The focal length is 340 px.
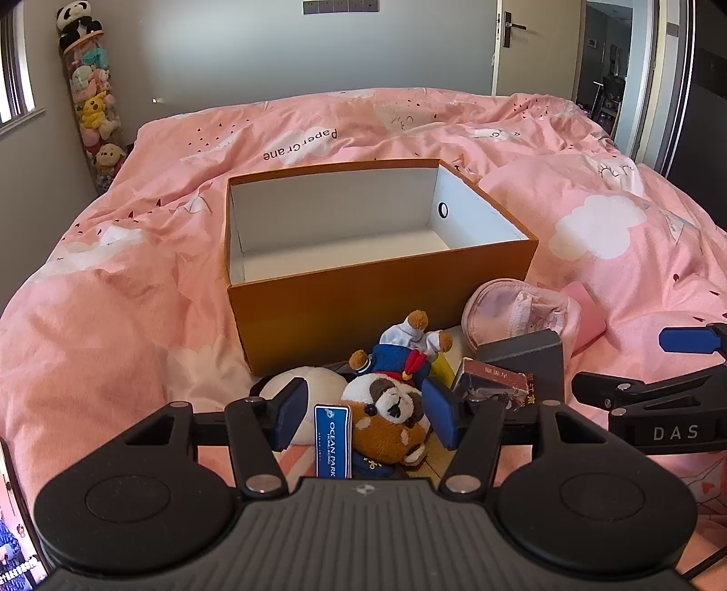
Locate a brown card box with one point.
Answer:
(493, 377)

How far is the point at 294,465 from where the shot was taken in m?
0.22

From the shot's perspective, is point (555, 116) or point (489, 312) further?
point (555, 116)

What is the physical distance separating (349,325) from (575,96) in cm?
278.4

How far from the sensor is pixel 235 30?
4.334 feet

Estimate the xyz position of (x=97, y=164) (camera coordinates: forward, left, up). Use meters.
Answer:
(1.378, 1.550, 0.802)

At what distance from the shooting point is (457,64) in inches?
66.70

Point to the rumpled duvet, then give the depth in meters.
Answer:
[136,296], 0.304 meters

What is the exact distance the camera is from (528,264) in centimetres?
33.0

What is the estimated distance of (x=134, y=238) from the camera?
1.200 ft

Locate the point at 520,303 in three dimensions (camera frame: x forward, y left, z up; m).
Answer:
(0.296, -0.147, 0.000)

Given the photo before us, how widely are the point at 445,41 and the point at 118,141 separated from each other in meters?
2.06

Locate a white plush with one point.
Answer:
(309, 382)

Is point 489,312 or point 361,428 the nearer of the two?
point 361,428

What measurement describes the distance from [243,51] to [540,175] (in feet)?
5.95

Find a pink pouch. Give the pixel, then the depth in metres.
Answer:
[518,309], 0.293 metres

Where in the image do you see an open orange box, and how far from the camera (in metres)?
(376, 313), 0.301 metres

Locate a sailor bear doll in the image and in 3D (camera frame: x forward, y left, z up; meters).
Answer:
[404, 350], at (0.254, -0.030, -0.036)

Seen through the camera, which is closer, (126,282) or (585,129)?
(126,282)

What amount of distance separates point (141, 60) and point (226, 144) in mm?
1502

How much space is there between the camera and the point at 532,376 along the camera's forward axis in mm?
253

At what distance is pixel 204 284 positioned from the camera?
385 mm

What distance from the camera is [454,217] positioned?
1.487 feet
